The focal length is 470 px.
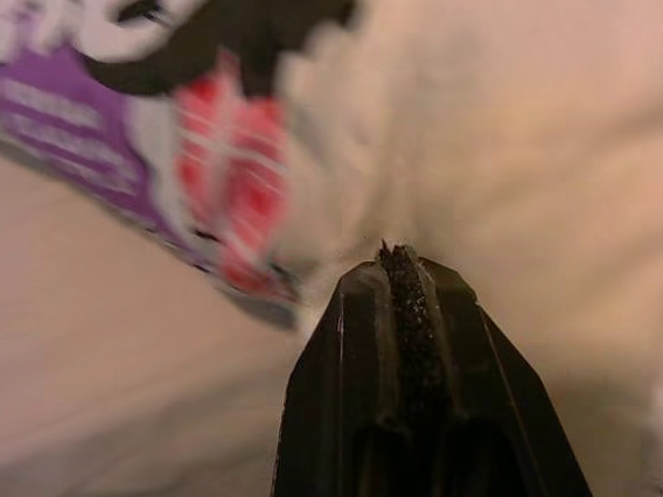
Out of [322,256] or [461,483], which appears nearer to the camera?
[461,483]

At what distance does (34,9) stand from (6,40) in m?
0.019

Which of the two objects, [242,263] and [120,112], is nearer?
[242,263]

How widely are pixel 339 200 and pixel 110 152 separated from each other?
123 millimetres

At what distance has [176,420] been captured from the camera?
229mm

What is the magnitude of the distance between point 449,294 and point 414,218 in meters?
0.032

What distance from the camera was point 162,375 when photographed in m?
0.228

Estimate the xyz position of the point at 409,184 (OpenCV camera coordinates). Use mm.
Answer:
(17, -14, 105)

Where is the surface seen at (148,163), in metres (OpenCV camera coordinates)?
(-0.067, -0.031, 0.175)

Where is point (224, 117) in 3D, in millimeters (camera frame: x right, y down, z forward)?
(-32, -39, 142)

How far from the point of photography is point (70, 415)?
0.229 m

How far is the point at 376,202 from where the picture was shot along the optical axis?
0.349 feet

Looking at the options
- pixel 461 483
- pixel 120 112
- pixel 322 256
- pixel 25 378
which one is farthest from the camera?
pixel 25 378

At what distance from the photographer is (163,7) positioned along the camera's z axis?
171 mm

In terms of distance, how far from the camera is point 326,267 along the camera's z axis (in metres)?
0.117

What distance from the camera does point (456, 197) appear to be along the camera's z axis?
10.1 centimetres

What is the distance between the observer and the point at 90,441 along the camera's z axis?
8.99 inches

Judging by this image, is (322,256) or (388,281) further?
(322,256)

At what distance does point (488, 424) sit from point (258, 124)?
9.9 cm

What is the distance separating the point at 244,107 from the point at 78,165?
11.3cm

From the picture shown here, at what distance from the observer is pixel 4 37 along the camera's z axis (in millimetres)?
220

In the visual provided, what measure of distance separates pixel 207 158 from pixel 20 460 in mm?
182

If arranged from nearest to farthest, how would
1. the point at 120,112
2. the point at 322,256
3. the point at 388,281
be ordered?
the point at 388,281 → the point at 322,256 → the point at 120,112
